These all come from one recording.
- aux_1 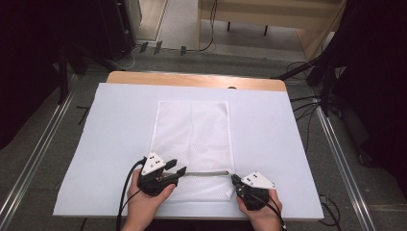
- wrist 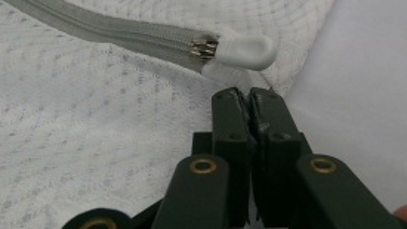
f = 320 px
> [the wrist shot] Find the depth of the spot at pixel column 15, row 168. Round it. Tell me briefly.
Around 4 inches.
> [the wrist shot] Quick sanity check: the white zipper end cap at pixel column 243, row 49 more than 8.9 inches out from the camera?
Nope
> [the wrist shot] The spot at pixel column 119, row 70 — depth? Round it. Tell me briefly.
5 inches or so.
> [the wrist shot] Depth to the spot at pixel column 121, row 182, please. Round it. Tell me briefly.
Around 4 inches.
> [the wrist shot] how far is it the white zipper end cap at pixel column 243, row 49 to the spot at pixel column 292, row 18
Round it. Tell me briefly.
Approximately 2 inches.
